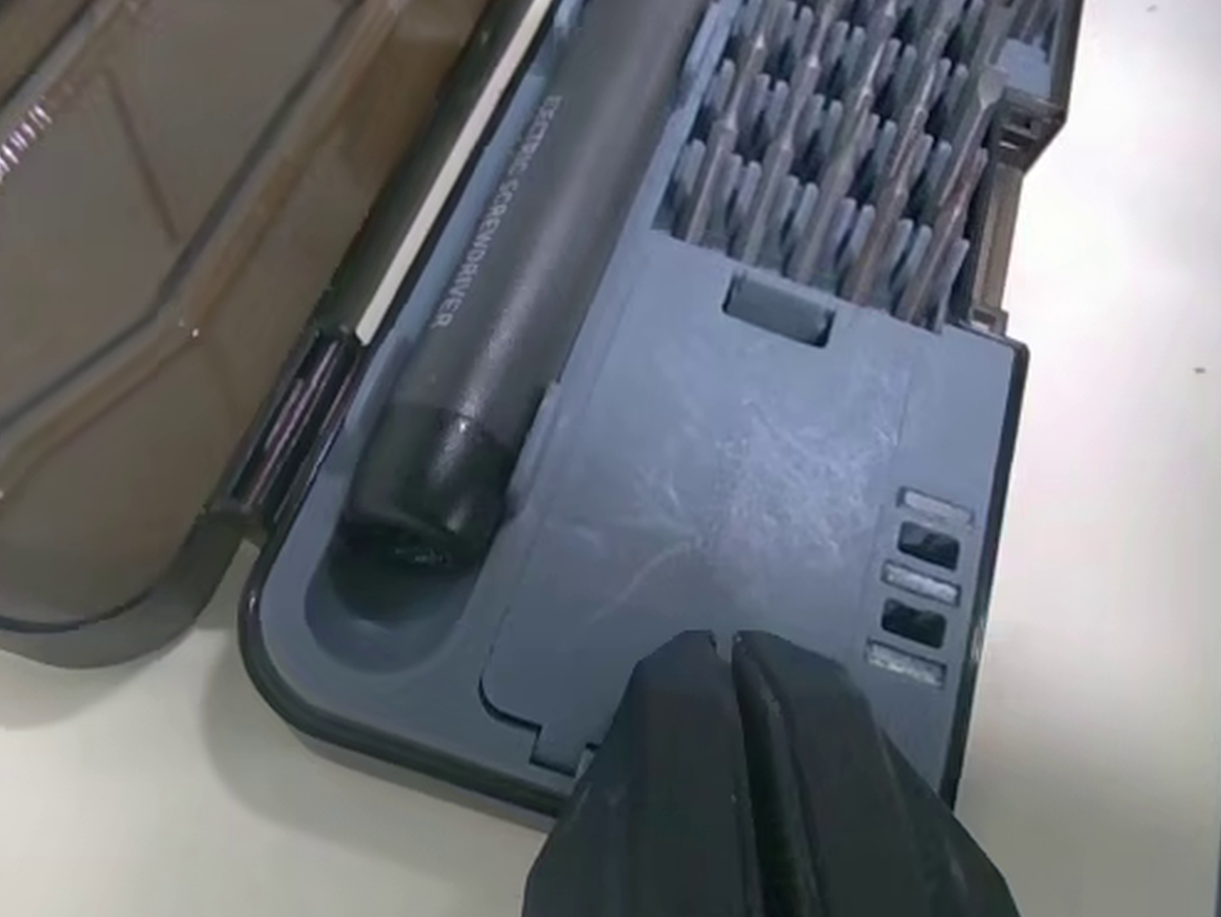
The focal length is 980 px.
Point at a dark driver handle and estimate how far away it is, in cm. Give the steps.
Location: (522, 258)
Edge pixels: (475, 235), (594, 284)
Apparent size = √((594 − 475)² + (284 − 235)²) = 129 px
Real size ≈ 1.5 cm
Depth = focal length × real size / apparent size = 980 × 1.5 / 129 = 11.4 cm
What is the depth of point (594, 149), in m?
0.124
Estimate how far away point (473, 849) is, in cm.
10.8
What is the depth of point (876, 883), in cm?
6.2
